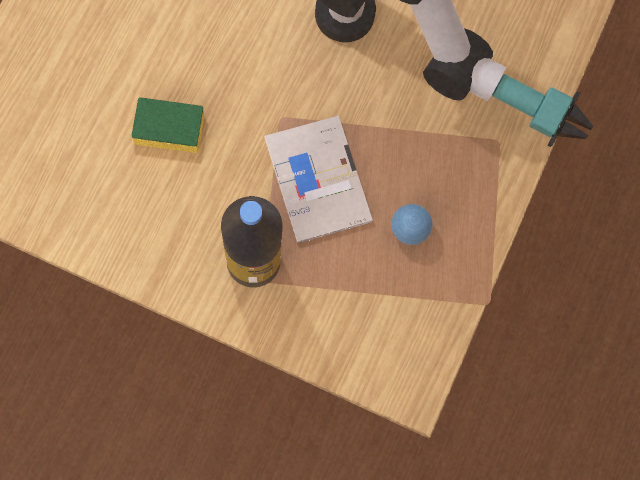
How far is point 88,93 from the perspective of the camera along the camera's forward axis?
1869 millimetres

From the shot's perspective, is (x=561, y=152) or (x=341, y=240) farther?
(x=561, y=152)

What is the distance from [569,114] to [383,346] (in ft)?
1.543

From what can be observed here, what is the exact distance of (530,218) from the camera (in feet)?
8.270

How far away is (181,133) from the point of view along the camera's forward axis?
5.966ft

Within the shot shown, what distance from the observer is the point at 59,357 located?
239.8 cm

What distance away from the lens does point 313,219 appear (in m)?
1.821

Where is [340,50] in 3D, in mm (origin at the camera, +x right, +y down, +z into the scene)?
(35, -325, 1909)

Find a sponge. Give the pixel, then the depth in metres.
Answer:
(168, 125), 1.821 metres

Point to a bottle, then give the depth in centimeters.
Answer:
(252,240), 155.4 centimeters

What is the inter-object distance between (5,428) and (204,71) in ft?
3.130

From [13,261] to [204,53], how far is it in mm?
811

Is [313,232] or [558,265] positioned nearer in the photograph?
[313,232]

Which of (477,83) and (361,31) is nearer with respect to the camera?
(477,83)

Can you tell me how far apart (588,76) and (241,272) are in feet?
4.106

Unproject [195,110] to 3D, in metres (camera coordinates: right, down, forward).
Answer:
(-0.205, -0.213, 1.829)

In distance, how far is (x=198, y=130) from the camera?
1821 millimetres

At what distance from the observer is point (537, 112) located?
68.70 inches

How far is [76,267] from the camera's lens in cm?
179.9
